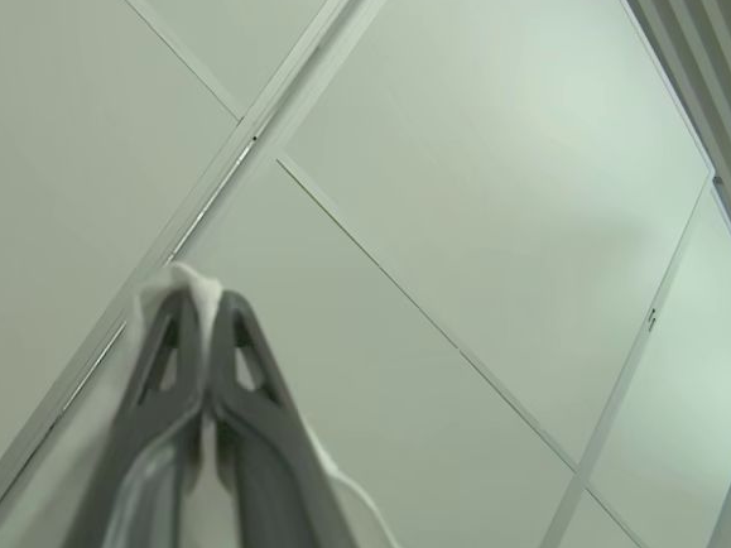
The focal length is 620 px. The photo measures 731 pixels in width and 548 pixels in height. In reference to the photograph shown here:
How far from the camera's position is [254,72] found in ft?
2.704

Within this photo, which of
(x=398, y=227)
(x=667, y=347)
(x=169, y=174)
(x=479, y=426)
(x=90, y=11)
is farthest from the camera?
(x=667, y=347)

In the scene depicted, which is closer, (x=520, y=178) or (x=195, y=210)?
(x=195, y=210)

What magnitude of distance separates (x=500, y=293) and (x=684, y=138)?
2.379ft

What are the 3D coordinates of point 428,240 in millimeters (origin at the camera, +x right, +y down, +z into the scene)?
(97, -54, 1070)

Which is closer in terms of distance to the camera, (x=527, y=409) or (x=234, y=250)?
(x=234, y=250)

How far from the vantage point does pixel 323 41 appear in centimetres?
89.7

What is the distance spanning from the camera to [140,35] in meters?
0.707

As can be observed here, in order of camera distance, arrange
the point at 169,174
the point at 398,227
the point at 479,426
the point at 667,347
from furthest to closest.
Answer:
the point at 667,347 > the point at 479,426 > the point at 398,227 > the point at 169,174

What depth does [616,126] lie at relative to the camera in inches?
57.21

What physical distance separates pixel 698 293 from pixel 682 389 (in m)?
0.219

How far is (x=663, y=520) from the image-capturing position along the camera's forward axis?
4.926 feet

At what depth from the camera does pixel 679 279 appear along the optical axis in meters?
1.590

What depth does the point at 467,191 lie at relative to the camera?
3.684 ft

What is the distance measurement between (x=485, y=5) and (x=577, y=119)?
0.339 metres

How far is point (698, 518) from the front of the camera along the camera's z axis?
1.575m

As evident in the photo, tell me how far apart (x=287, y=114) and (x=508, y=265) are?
0.548 meters

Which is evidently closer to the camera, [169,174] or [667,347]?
[169,174]

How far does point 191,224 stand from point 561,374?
88.8 cm

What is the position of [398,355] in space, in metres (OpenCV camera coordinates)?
(0.048, 0.132, 1.044)

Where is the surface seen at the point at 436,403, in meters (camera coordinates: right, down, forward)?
(0.113, 0.221, 1.114)

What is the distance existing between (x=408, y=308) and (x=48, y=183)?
1.991 ft

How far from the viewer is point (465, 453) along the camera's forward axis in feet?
3.881
